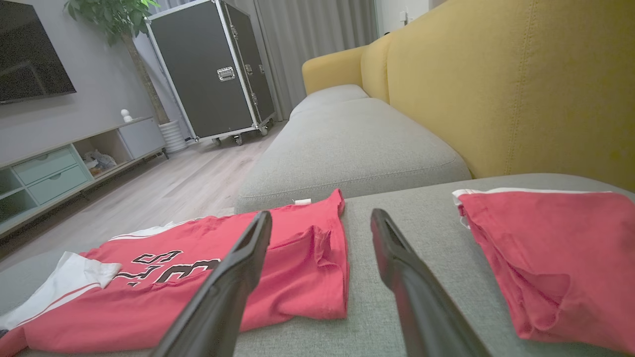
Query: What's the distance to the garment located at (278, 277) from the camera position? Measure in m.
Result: Roughly 0.223 meters
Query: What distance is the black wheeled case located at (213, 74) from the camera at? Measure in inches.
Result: Roughly 90.9 inches
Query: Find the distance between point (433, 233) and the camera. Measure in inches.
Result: Roughly 10.3 inches
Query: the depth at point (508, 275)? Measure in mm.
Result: Roughly 168 millimeters
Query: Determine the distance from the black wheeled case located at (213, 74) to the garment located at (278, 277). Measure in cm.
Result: Roughly 261.7 centimeters
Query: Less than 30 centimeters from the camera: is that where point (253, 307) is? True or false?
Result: True
